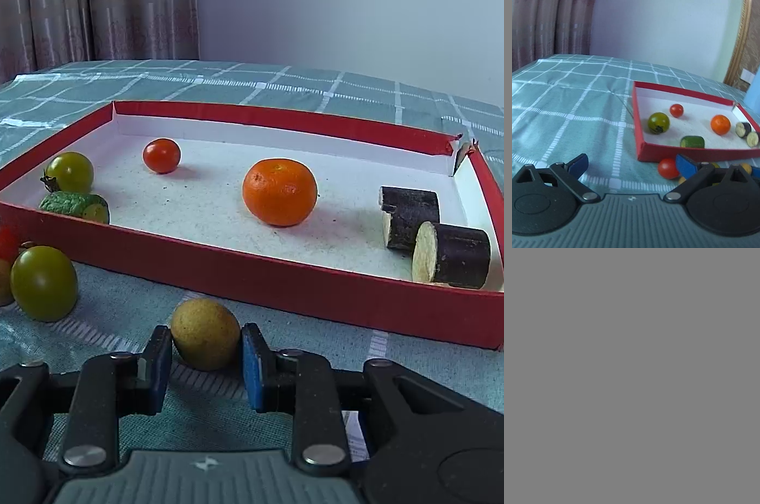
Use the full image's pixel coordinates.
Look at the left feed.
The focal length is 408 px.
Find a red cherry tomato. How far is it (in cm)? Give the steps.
Pixel: (161, 156)
Endpoints: (149, 142), (175, 169)
Apparent span = sqrt((175 - 149)^2 + (169 - 142)^2) = 37 px
Actual span ≈ 2.8 cm
Depth = focal length * actual span / apparent span = 408 * 2.8 / 37 = 30.9 cm
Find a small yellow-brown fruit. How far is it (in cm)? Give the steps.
Pixel: (205, 332)
Endpoints: (195, 298), (218, 370)
Apparent span = sqrt((218 - 195)^2 + (370 - 298)^2) = 76 px
Actual span ≈ 2.7 cm
Depth = focal length * actual span / apparent span = 408 * 2.7 / 76 = 14.5 cm
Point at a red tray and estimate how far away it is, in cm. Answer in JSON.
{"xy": [346, 312], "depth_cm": 16.9}
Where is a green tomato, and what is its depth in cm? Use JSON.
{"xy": [70, 172], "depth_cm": 26.3}
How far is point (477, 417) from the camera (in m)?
0.057
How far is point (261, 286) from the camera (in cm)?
17.8
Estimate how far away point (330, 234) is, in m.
0.234
